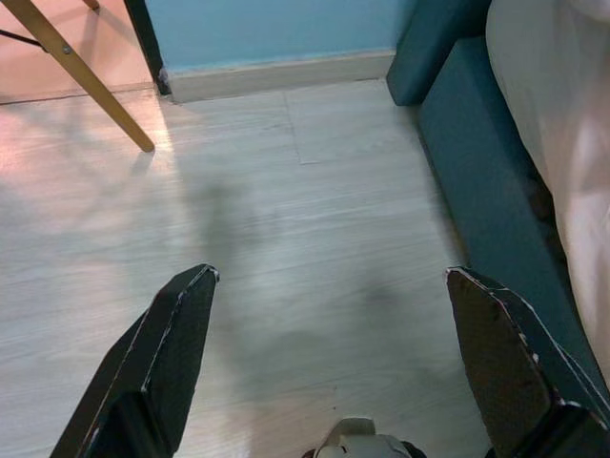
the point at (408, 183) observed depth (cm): 72.2
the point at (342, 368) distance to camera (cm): 58.4
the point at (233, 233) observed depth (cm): 65.4
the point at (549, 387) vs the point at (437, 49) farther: point at (437, 49)
